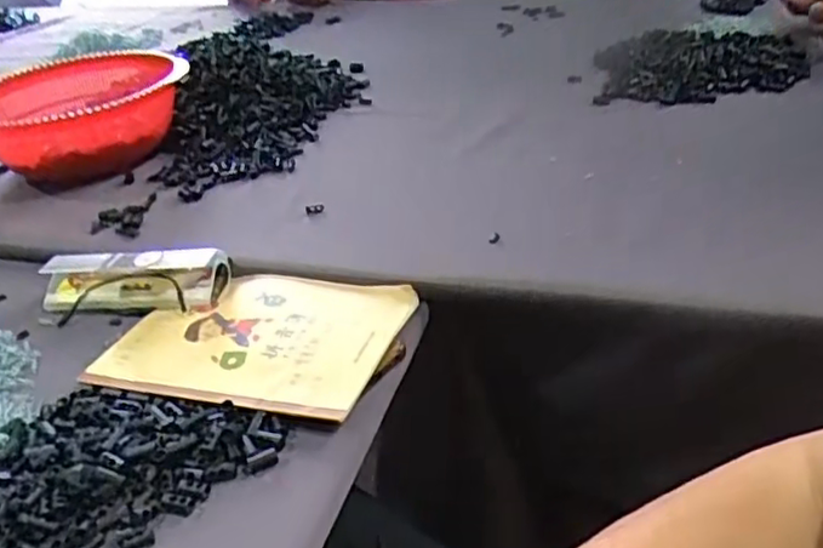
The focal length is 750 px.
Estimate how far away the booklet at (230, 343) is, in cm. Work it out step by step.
Edge pixels: (81, 380), (417, 294)
True size ≈ 25.6 cm
Size in pixels = sqrt((417 - 81)^2 + (380 - 294)^2) = 347 px
Distance = focal length * true size / size in pixels = 750 * 25.6 / 347 = 55.3 cm
